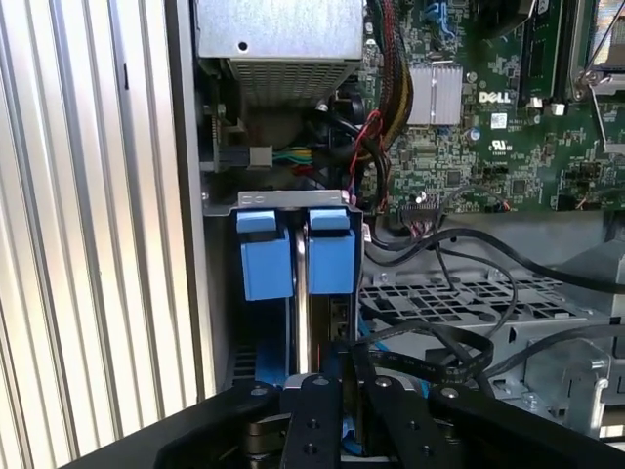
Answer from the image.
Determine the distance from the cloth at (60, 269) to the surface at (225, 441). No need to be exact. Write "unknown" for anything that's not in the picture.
unknown
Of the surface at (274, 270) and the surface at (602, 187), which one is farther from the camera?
It would be the surface at (602, 187).
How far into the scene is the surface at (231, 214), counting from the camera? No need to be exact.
17 cm.
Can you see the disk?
yes
